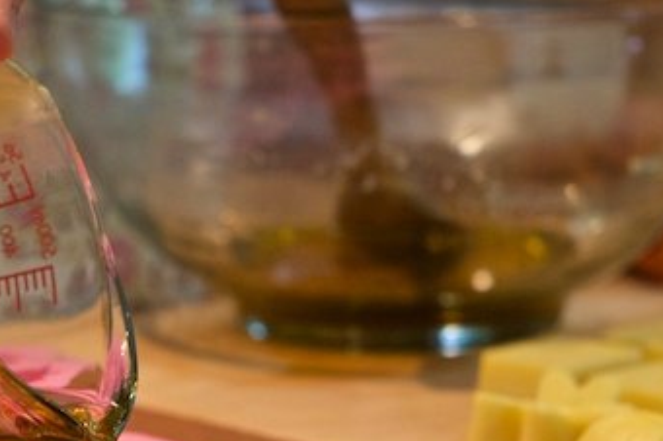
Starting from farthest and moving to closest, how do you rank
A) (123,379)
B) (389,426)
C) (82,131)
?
(82,131), (389,426), (123,379)

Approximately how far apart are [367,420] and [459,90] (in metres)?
0.23

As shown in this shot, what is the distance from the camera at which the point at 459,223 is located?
1.42 meters

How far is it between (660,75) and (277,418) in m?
0.36

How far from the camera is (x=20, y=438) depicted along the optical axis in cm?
87

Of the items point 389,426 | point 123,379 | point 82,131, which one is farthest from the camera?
point 82,131

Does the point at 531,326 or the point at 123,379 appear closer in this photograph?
the point at 123,379

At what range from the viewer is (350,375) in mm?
1420

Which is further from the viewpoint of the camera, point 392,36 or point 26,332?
point 392,36

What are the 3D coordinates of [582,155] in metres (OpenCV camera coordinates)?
(0.16, -0.04, 1.44)

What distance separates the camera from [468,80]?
4.55ft

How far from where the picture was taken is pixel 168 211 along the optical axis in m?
1.49

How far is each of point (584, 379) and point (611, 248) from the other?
0.22 meters

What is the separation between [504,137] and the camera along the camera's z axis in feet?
4.62

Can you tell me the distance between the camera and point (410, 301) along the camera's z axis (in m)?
1.47

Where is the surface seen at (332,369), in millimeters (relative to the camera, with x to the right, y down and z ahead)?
(1, 98, 1439)

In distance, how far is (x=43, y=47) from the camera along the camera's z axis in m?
1.53

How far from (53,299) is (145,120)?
54cm

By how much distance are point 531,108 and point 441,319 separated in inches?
6.6

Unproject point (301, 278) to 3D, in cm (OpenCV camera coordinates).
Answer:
(-2, 4, 146)

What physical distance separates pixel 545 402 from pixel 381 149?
27 cm

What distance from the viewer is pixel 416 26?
1.36 meters
